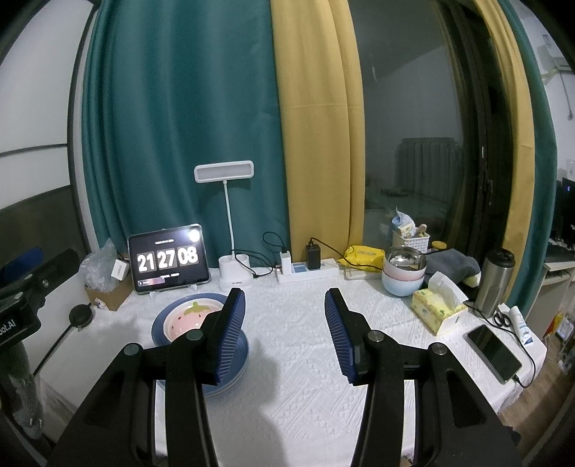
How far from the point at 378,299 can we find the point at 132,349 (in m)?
0.56

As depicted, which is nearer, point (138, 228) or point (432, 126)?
point (138, 228)

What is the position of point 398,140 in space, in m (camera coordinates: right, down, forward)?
(0.602, -0.498, 0.985)

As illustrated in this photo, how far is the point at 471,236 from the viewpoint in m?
0.88

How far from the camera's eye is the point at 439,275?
0.41 metres

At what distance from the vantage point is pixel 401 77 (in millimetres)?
840

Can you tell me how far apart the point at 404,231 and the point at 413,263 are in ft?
0.40

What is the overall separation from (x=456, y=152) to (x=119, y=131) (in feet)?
5.50

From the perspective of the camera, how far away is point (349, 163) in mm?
564

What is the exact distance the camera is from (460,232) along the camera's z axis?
1026 millimetres

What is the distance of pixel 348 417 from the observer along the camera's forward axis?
24.0cm

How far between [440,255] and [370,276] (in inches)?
9.30

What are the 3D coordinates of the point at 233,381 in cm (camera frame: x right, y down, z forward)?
(-8.1, 23.1, 28.5)

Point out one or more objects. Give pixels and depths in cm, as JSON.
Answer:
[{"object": "tablet clock", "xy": [169, 262], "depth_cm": 59.2}, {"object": "tissue box", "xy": [438, 305], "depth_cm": 37.0}, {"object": "desk lamp", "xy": [234, 277], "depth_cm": 63.2}, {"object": "power strip", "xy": [309, 271], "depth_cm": 63.8}, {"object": "pink strawberry bowl", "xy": [187, 318], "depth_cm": 37.2}]

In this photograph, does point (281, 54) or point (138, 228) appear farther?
point (138, 228)

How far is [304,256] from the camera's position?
698 mm

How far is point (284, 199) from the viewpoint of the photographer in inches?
26.49

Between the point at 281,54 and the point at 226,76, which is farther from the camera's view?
the point at 226,76
